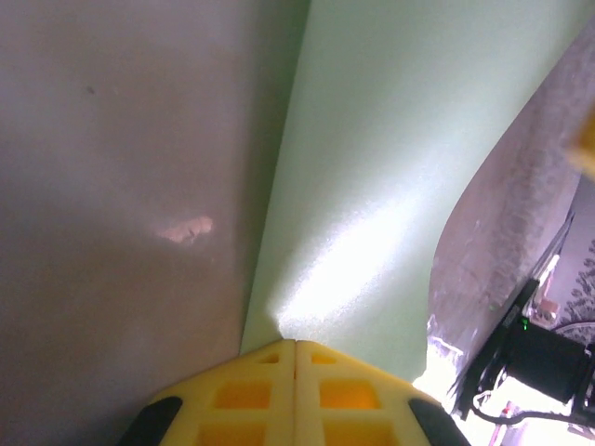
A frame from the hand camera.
From the lens, pixel 392,60 is about 8.8 cm away.
Seen from the camera, pixel 469,82 lies at a depth of 12.4 cm.
Pixel 469,82 and pixel 392,60 are 5.2 cm apart.
Measured in 3D, the distance from pixel 372,321 to pixel 300,260 is 5.6 cm.
